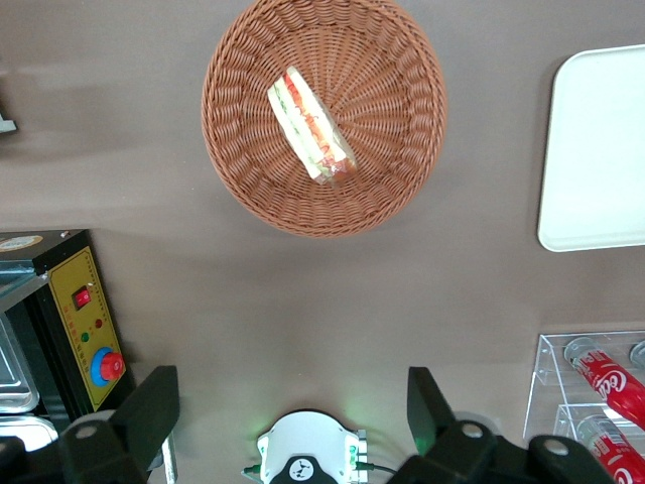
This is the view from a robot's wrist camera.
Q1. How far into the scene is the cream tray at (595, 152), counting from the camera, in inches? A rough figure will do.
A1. 21

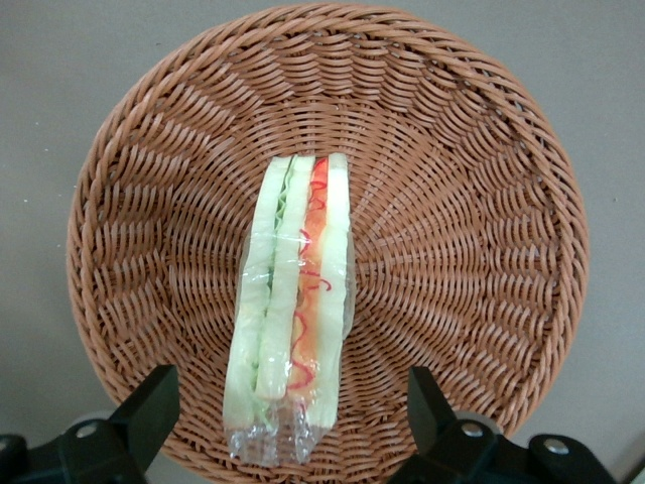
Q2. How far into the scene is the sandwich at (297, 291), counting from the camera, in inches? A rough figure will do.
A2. 7

